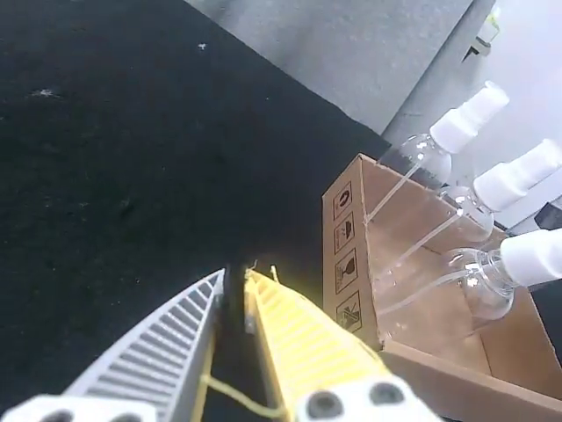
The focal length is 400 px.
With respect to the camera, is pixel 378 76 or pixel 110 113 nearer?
pixel 110 113

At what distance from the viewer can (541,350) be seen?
0.933 feet

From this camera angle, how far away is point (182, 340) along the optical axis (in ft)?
0.322

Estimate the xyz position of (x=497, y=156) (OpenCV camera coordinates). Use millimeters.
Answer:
(807, -178, 1429)

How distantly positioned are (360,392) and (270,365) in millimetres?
25

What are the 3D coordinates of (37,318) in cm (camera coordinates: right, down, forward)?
(-10.7, 5.1, 18.4)

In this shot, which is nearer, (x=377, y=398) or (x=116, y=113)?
(x=377, y=398)

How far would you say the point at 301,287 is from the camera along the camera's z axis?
271 mm

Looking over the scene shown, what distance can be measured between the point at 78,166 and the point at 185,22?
0.748ft

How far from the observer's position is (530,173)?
214 mm

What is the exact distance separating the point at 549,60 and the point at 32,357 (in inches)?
66.10

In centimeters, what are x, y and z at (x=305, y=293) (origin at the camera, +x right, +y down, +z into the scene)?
(2.3, 5.8, 26.9)

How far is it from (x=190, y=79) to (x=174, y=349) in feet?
0.972

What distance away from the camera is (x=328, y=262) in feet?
0.921

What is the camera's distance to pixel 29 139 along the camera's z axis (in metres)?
0.237

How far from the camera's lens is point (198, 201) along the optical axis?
0.272 m

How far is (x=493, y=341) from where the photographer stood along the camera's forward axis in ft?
1.054

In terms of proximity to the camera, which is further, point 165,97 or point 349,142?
point 349,142

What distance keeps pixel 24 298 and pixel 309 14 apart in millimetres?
512

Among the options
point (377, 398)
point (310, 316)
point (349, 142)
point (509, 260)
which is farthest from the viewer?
point (349, 142)

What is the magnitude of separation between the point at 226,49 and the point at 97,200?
0.241 metres

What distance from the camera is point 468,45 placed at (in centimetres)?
60.8

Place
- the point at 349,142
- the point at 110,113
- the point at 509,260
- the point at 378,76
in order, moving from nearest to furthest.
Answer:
the point at 509,260, the point at 110,113, the point at 349,142, the point at 378,76
